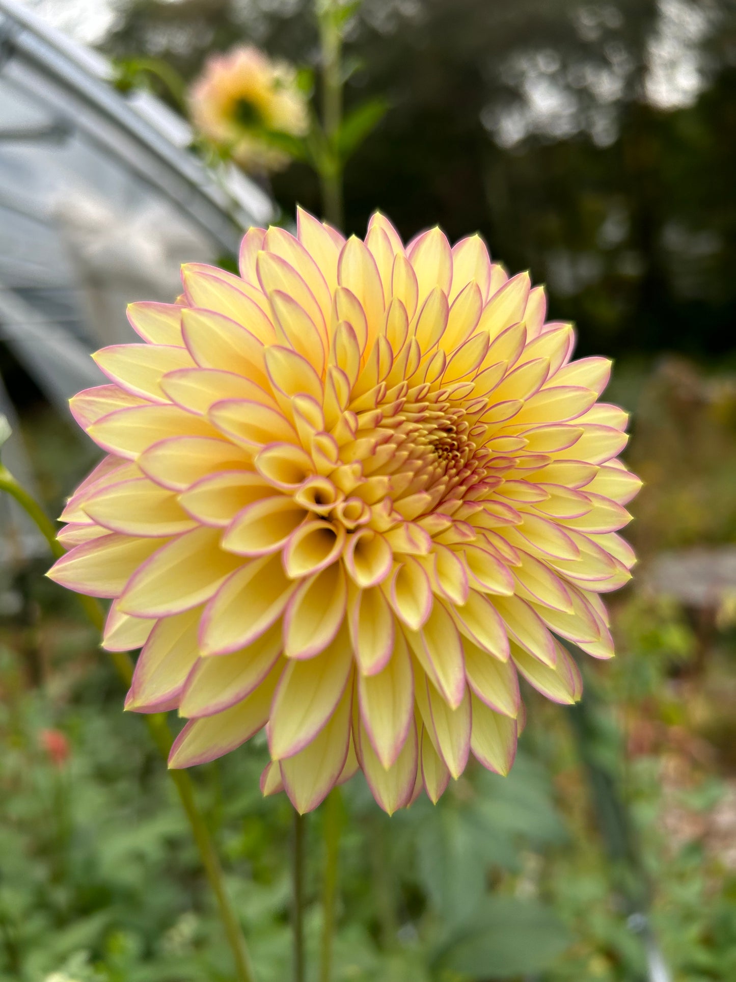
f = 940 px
Depth order question: does the leaf on stem at pixel 359,126 come after the spot at pixel 438,487 going away from the camera?
Yes
Estimate, in the real 3D scene, the distance from the leaf on stem at pixel 359,126 to the yellow petal at pixel 308,697. Reply in plain English.
approx 28.3 cm
Need depth of the yellow petal at pixel 308,697 from the camera. Reply in plain English.
That's 20.8 cm.
